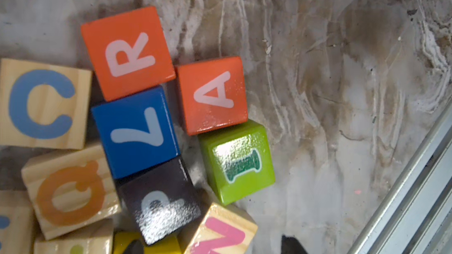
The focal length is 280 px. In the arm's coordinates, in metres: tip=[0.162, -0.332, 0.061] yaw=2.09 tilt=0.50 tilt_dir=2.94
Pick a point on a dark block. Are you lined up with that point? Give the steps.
Dark block: at (159, 198)
Where the gripper would land: (190, 203)
Gap right in the picture ≈ -0.015 m
Gap up in the picture ≈ 0.005 m
Picture right, in the arm's axes = (cos(yaw), sin(yaw)) = (cos(2.09), sin(2.09)) = (-0.496, 0.868)
Picture up, in the arm's axes = (-sin(yaw), cos(yaw)) = (-0.868, -0.496)
Move = gap right · picture right + gap up · picture up = -0.015 · (-0.496, 0.868) + 0.005 · (-0.868, -0.496) = (0.003, -0.015) m
Target = tip + move = (0.162, -0.332) + (0.003, -0.015) = (0.165, -0.347) m
Length of the move = √(0.003² + (-0.015)²) = 0.015 m
Lined up (within 0.02 m)? 0.015 < 0.02, so yes
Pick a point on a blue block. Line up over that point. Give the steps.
Blue block: at (134, 120)
Where the gripper would land: (190, 203)
Gap right in the picture ≈ -0.024 m
Gap up in the picture ≈ 0.039 m
Picture right, in the arm's axes = (cos(yaw), sin(yaw)) = (cos(2.09), sin(2.09)) = (-0.496, 0.868)
Picture up, in the arm's axes = (-sin(yaw), cos(yaw)) = (-0.868, -0.496)
Move = gap right · picture right + gap up · picture up = -0.024 · (-0.496, 0.868) + 0.039 · (-0.868, -0.496) = (-0.022, -0.040) m
Target = tip + move = (0.162, -0.332) + (-0.022, -0.040) = (0.140, -0.372) m
Length of the move = √((-0.022)² + (-0.040)²) = 0.046 m
Lined up before the move (within 0.02 m)? 0.046 ≥ 0.02, so no
